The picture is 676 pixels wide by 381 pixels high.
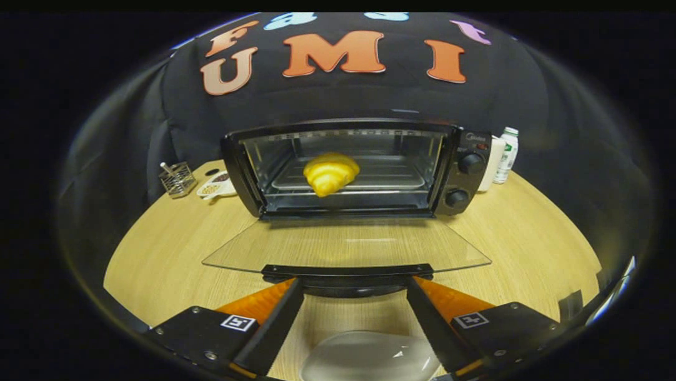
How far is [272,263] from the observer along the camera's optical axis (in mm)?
216

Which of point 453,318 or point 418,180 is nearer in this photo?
point 453,318

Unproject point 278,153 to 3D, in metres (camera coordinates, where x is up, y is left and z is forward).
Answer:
(0.077, 0.116, 0.329)

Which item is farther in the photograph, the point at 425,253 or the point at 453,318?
the point at 425,253

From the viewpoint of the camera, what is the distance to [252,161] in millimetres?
241

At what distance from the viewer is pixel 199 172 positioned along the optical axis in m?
0.56

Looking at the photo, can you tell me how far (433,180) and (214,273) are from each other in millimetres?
365

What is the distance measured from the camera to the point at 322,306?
16.0 cm

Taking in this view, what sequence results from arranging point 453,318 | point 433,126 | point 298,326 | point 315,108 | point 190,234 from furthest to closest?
1. point 315,108
2. point 190,234
3. point 433,126
4. point 298,326
5. point 453,318

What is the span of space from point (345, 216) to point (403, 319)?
0.608 ft

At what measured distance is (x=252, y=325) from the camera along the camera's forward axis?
0.06 meters

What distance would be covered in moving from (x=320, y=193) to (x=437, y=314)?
22.4cm

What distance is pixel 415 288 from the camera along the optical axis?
0.374 feet

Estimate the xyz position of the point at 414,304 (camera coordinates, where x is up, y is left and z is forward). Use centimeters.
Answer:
(-9.0, -6.6, 10.7)

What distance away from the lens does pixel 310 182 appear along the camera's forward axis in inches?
10.71

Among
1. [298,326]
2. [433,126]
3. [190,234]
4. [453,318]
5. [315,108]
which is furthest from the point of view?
[315,108]

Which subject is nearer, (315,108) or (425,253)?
(425,253)

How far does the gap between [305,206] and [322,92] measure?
58.4cm

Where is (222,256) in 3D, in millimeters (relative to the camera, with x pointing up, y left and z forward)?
(-99, 188, 214)

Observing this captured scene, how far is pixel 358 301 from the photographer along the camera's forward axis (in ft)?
0.55

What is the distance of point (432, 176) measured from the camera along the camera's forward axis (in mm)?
234

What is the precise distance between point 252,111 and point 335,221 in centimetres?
76.4

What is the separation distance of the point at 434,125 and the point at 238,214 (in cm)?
37.6
